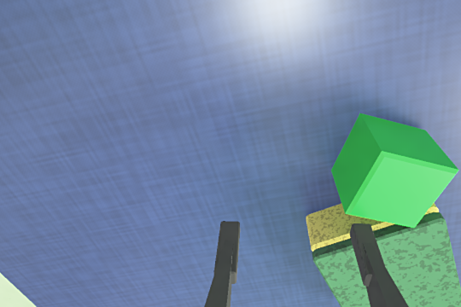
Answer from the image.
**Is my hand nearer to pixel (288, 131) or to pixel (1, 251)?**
Pixel (288, 131).

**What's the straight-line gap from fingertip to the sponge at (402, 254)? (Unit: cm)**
Around 5.5 cm.

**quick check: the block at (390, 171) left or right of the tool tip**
Right.

